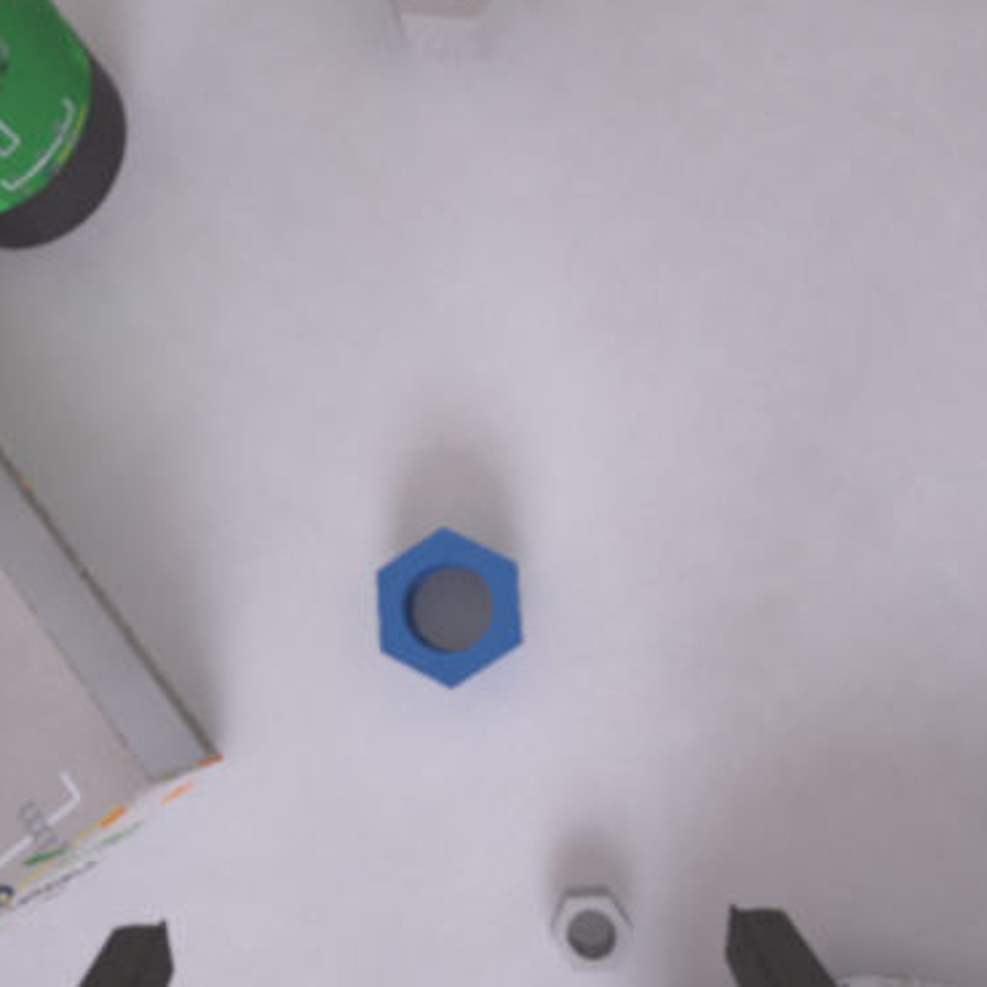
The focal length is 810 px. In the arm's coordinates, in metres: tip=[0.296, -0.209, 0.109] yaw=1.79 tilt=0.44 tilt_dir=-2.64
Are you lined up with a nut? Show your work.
Nut: at (587, 953)
Spot straight below the gripper: (467, 870)
Offset right in the picture ≈ 0.022 m
Offset up in the picture ≈ -0.013 m
Picture right, in the arm's axes = (cos(yaw), sin(yaw)) = (cos(1.79), sin(1.79)) = (-0.217, 0.976)
Picture up, in the arm's axes = (-sin(yaw), cos(yaw)) = (-0.976, -0.217)
Move = offset right × picture right + offset up × picture up = 0.022 × (-0.217, 0.976) + (-0.013) × (-0.976, -0.217) = (0.008, 0.024) m
Target = tip + move = (0.296, -0.209) + (0.008, 0.024) = (0.304, -0.185) m
Distance to move = √(0.008² + 0.024²) = 0.025 m
Lined up (within 0.02 m)? 0.025 ≥ 0.02, so no
